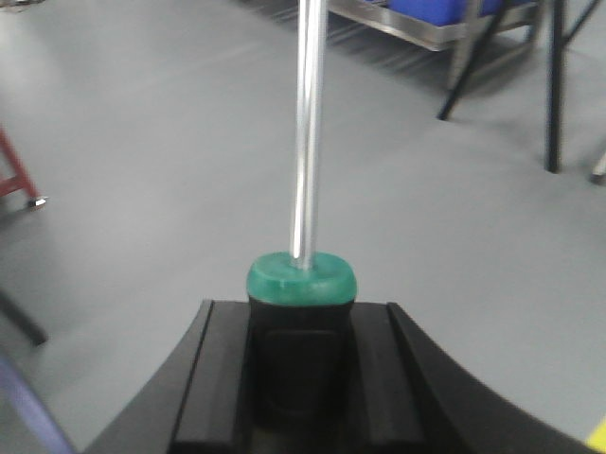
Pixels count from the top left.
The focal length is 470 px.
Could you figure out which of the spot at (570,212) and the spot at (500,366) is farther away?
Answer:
The spot at (570,212).
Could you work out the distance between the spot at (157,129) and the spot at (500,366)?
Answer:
My estimate is 1.8 m.
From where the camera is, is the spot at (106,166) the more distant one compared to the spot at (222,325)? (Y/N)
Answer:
Y
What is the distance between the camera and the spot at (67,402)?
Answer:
Approximately 1.3 m.
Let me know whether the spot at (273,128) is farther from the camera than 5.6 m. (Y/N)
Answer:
N
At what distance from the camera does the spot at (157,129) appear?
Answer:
I'd estimate 2.3 m.
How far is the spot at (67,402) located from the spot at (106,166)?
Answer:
Estimated: 1.1 m.
